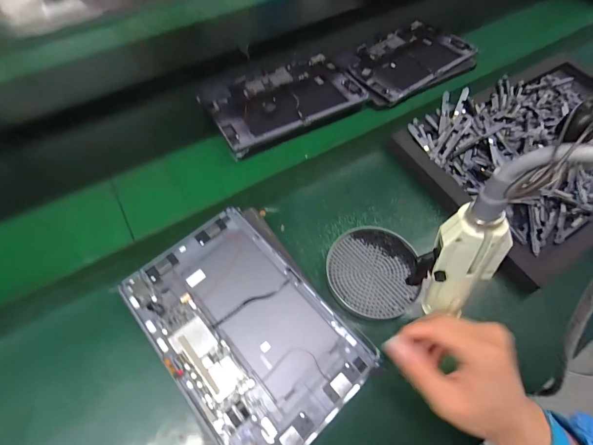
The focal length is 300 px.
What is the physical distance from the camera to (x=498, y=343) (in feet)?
0.771

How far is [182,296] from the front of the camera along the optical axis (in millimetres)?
353

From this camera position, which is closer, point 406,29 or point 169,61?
point 406,29

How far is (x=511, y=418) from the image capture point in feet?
0.747

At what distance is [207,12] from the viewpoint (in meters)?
0.836

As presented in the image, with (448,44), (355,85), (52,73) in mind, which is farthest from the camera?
(52,73)

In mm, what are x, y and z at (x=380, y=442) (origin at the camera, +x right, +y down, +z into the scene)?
(82, 216, 299)

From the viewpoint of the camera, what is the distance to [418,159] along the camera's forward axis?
0.450 meters

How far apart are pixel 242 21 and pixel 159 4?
0.826 ft

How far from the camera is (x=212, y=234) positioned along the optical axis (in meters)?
0.392

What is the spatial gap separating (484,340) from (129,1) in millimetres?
1151

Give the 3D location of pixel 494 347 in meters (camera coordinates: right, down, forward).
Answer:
(0.150, 0.095, 0.232)

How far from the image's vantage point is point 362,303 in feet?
1.173

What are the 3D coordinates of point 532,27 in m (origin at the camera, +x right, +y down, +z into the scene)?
(0.502, -0.416, 0.649)

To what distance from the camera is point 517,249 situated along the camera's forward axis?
39.5cm

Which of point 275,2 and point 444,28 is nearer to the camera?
point 444,28

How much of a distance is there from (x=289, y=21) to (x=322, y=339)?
1001mm

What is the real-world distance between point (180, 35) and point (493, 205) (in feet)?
3.089

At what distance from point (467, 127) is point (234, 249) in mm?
378

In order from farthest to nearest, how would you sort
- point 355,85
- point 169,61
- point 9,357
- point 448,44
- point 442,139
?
1. point 169,61
2. point 448,44
3. point 355,85
4. point 442,139
5. point 9,357

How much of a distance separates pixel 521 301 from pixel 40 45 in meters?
1.077

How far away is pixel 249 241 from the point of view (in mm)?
385
